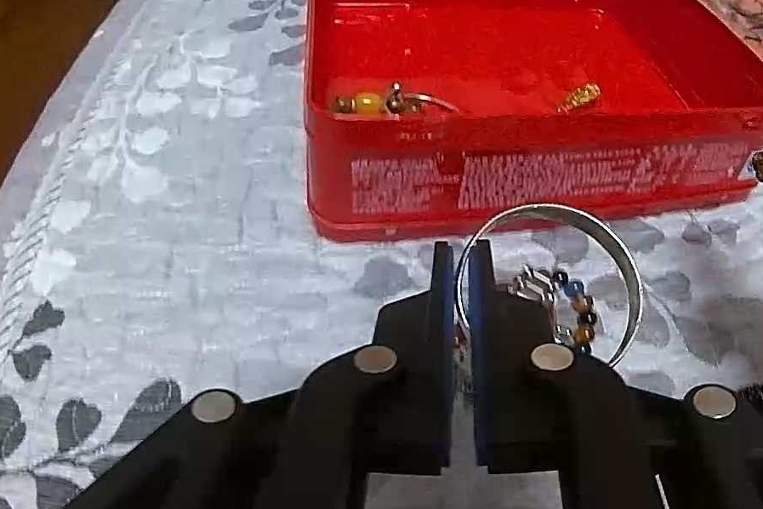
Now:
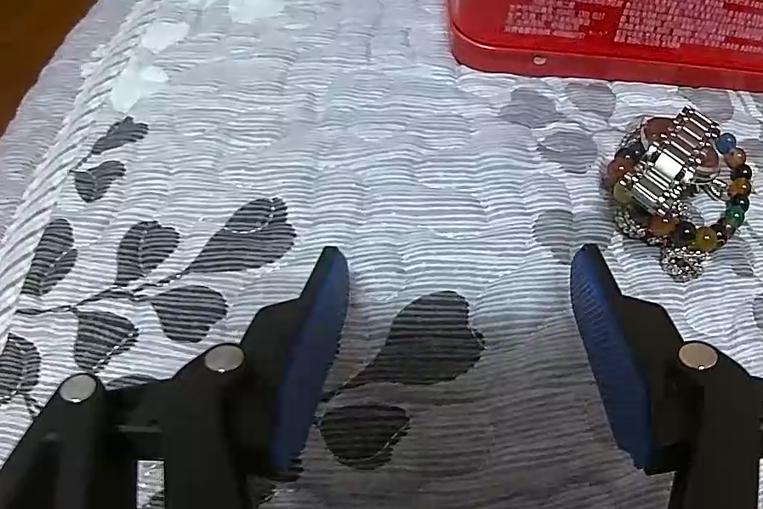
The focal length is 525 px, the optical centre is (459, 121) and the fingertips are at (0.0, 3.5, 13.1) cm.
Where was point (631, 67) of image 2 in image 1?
[481, 224]
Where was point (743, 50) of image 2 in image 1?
[594, 192]
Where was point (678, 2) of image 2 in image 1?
[515, 168]
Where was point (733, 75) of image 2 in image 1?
[590, 211]
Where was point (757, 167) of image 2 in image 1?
[608, 306]
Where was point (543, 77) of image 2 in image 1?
[397, 242]
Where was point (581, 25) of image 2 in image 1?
[422, 200]
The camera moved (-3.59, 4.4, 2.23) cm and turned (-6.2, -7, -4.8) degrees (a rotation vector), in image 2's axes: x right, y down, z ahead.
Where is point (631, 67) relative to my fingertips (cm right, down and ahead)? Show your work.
In image 1: (481, 224)
Lens distortion: small
Without the rotation = (481, 224) rotated by (6.2, 7, 4.8) degrees = (539, 171)
Parallax in y = 171 − 67 = 104 px
Pixels from centre = 171 − 121 = 50 px
Depth = (focal length × move down − pixels from centre × move ahead) ÷ parallax = (525 × 4.4 − 50 × 2.23) ÷ 104 = (2310 − 111.5) ÷ 104 = 2198.5 ÷ 104 = 21.1 cm
Right of the camera ≈ 7.2 cm
Down from the camera ≈ -2.3 cm
From the fingertips = (right, down, depth) − fingertips = (7.2, -2.3, 21.1) − (0.0, 3.5, 13.1) = (7.2, -5.8, 8.0) cm
Between the fingers? no
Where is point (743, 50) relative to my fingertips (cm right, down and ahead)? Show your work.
In image 1: (594, 192)
Lens distortion: too large to triangulate
Estimated depth ≈ 20.0 cm
Right of the camera ≈ 12.2 cm
Down from the camera ≈ -3.1 cm
From the fingertips = (right, down, depth) − fingertips = (12.2, -3.1, 20.0) − (0.0, 3.5, 13.1) = (12.2, -6.6, 6.9) cm
Between the fingers? no
